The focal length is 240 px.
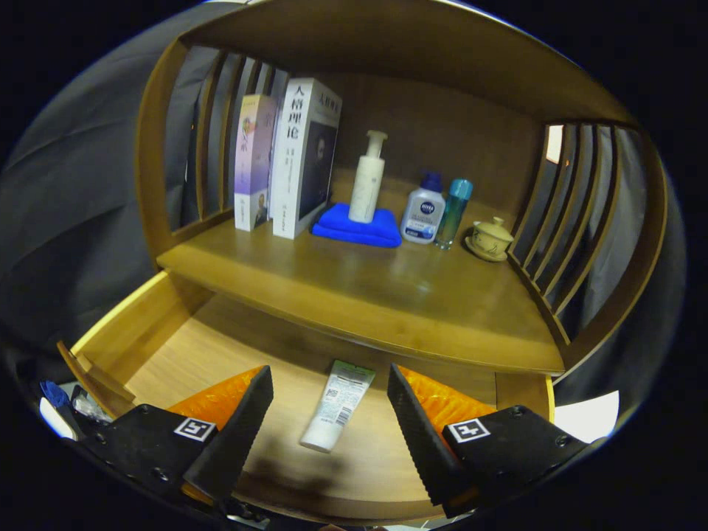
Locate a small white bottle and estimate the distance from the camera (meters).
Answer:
[423, 210], 0.364 meters

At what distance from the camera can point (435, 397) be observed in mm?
97

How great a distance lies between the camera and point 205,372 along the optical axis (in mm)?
226

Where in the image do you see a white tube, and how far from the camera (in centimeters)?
(336,405), 21.7 centimeters

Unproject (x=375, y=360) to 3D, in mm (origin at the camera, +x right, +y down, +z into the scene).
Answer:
(31, 145, 301)

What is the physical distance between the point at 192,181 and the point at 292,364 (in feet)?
2.456

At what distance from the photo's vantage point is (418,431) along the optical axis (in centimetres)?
7.6

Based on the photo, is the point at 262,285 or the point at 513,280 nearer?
the point at 262,285

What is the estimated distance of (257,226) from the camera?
0.358 m

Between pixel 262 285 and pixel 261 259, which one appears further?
pixel 261 259

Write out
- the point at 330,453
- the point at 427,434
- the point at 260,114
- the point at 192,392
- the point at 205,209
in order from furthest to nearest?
the point at 205,209 → the point at 260,114 → the point at 192,392 → the point at 330,453 → the point at 427,434

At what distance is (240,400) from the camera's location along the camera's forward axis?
0.288 feet

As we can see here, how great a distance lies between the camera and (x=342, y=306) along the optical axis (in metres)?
0.231

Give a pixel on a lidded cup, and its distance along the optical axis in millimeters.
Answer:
(491,237), 366 millimeters

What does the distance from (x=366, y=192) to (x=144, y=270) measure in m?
0.820

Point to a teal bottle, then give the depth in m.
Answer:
(455, 210), 0.362 m

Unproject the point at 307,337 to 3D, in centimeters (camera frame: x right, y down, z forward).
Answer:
(-6.4, 11.5, 31.9)

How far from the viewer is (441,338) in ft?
0.691

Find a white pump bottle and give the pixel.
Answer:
(368, 177)

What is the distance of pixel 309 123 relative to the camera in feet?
0.837

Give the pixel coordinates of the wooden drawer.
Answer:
(125,335)

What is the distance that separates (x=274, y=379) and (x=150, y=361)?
179mm

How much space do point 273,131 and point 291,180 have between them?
0.098 m
